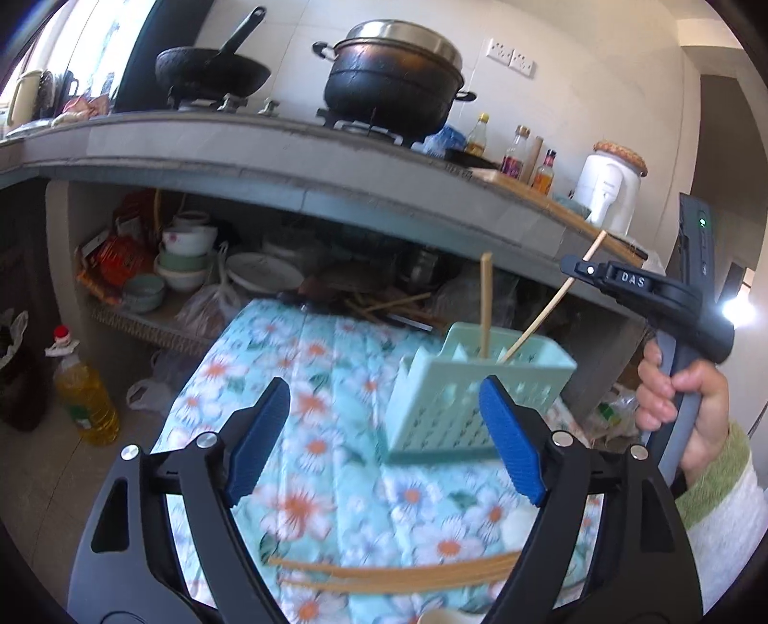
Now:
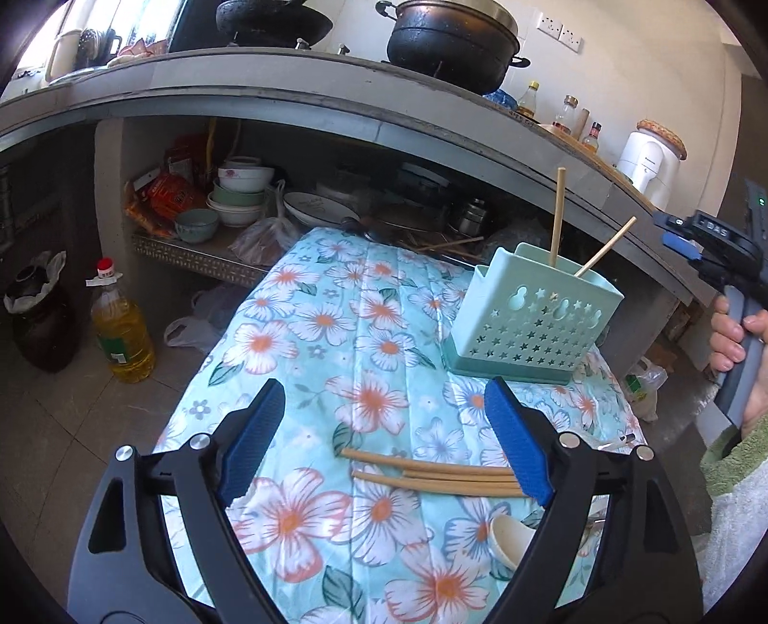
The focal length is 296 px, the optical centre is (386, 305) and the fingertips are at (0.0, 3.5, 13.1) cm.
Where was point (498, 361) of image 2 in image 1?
[434, 450]
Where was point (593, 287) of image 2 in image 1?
[535, 369]
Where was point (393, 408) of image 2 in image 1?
[320, 511]
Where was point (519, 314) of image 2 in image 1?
[451, 408]
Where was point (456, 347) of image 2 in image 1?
[388, 440]
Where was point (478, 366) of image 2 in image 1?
[413, 456]
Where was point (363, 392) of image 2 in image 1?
[288, 500]
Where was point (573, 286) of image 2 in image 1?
[511, 373]
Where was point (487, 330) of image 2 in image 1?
[417, 426]
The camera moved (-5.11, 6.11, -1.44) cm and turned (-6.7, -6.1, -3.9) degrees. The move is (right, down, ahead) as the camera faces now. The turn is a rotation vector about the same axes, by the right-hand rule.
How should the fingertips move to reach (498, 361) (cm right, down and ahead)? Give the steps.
Match in image 1: (434, 450)
Lens distortion: too large to triangulate
Depth ≈ 30.5 cm
Right of the camera ≈ 12.3 cm
Down from the camera ≈ 6.2 cm
From the fingertips = (right, down, depth) - fingertips = (12.3, 6.2, 30.5) - (0.0, 3.5, 13.1) = (12.3, 2.7, 17.4) cm
Between the fingers? no
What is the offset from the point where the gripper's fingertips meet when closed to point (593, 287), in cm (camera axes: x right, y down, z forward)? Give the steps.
Match in image 1: (535, 369)
Lens distortion: too large to triangulate
Depth ≈ 25.6 cm
Right of the camera ≈ 21.9 cm
Down from the camera ≈ -1.8 cm
From the fingertips = (right, down, depth) - fingertips = (21.9, -1.8, 25.6) - (0.0, 3.5, 13.1) = (21.9, -5.3, 12.5) cm
Between the fingers? no
